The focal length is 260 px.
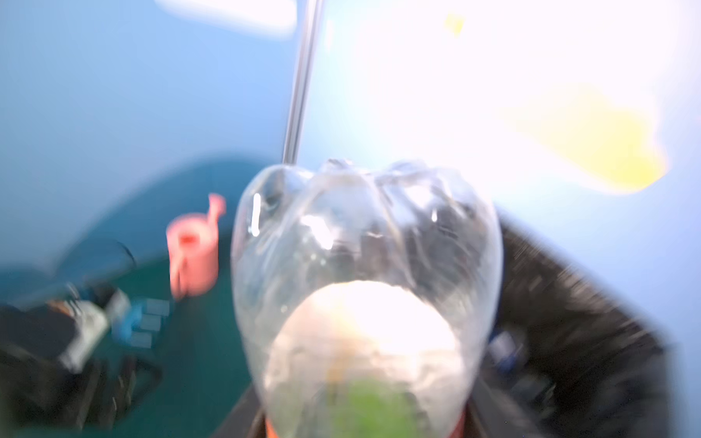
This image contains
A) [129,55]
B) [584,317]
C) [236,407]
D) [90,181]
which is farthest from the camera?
[90,181]

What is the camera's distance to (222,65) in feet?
1.825

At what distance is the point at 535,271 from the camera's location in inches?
16.52

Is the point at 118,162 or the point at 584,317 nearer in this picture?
the point at 584,317

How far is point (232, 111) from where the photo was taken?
628 millimetres

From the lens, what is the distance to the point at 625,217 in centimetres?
38.9

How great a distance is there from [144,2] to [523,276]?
767 mm

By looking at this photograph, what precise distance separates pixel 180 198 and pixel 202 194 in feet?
0.169

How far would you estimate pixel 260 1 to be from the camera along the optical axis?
1.747 ft

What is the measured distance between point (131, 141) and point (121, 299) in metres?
0.309

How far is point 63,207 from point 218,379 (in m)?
0.431

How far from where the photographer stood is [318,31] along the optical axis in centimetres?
62.2

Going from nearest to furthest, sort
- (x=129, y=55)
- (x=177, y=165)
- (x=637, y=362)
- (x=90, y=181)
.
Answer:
(x=637, y=362) → (x=129, y=55) → (x=90, y=181) → (x=177, y=165)

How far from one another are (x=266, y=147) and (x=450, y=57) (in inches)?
20.62

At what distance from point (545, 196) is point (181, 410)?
0.698 metres

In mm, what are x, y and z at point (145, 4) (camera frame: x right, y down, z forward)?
(-348, -340, 425)

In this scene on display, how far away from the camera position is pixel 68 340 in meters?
0.274

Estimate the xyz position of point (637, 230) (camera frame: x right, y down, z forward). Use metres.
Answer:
(0.431, 0.016, 0.386)

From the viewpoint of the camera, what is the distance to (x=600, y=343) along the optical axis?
0.366 m

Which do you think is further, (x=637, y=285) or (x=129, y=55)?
(x=129, y=55)

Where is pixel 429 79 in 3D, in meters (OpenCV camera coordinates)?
(0.156, -0.260, 0.497)

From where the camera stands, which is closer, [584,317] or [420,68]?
[584,317]

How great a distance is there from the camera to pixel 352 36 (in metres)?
0.569
